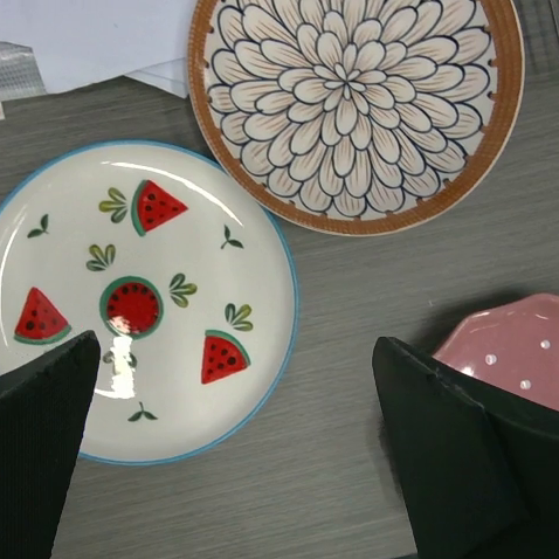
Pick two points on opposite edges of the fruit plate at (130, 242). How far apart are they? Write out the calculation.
Real span ~ 20.5 cm
Edges: (12, 194), (262, 404)
Span in pixels = sqrt((262 - 12)**2 + (404 - 194)**2) = 326 px
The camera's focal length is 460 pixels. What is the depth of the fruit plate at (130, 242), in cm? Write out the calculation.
Distance from the camera = focal length * real span / span in pixels = 460 * 20.5 / 326 = 28.9 cm
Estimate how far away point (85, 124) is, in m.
0.302
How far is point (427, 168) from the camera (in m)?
0.297
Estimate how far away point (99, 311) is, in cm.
30.0
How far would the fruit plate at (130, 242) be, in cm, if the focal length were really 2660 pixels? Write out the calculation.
Distance from the camera = focal length * real span / span in pixels = 2660 * 20.5 / 326 = 167.3 cm
